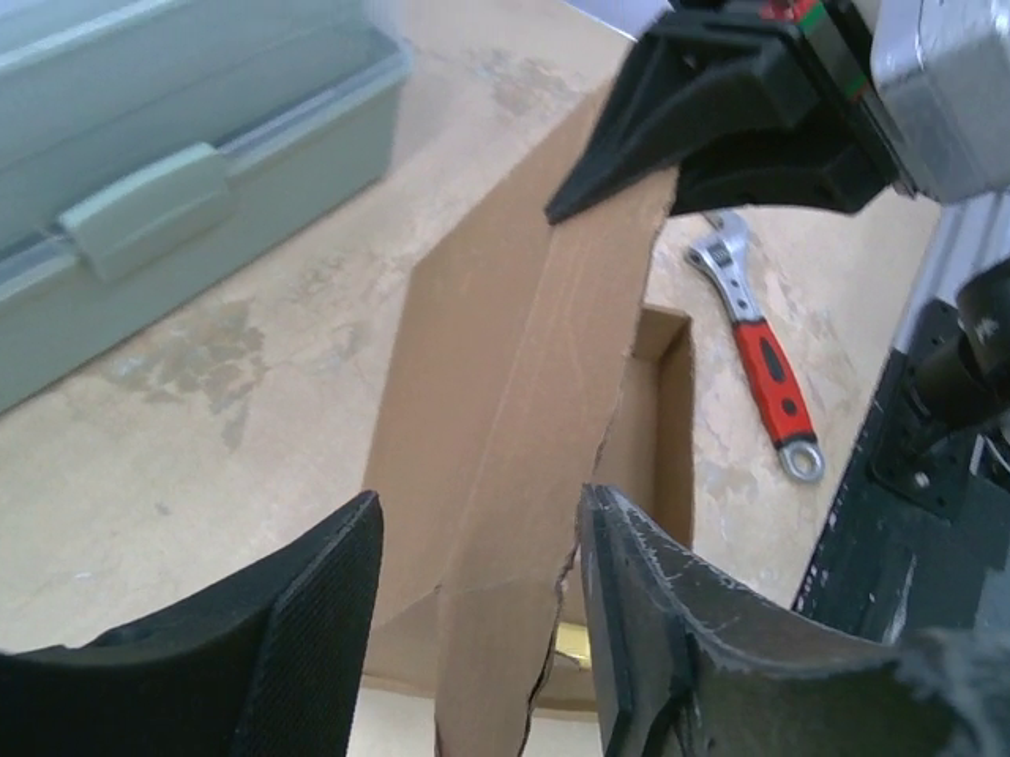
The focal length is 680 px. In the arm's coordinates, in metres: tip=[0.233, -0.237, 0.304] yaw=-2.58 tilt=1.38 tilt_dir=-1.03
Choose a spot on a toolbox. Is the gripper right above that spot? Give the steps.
Toolbox: pixel (100, 142)
Going straight down, the gripper lands at: (444, 673)
Error right in the image ≈ -0.205 m
Error up in the image ≈ 0.240 m
Image right, in the arm's axes = (cos(yaw), sin(yaw)) = (cos(-2.58), sin(-2.58)) = (-0.846, -0.533)
Image up, in the arm's axes = (-sin(yaw), cos(yaw)) = (0.533, -0.846)
Move = error right × image right + error up × image up = -0.205 × (-0.846, -0.533) + 0.240 × (0.533, -0.846) = (0.301, -0.094) m
New position = tip + move = (0.233, -0.237) + (0.301, -0.094) = (0.534, -0.331) m
Distance to move = √(0.301² + (-0.094)²) = 0.315 m
Lined up (within 0.02 m)? 0.315 ≥ 0.02, so no
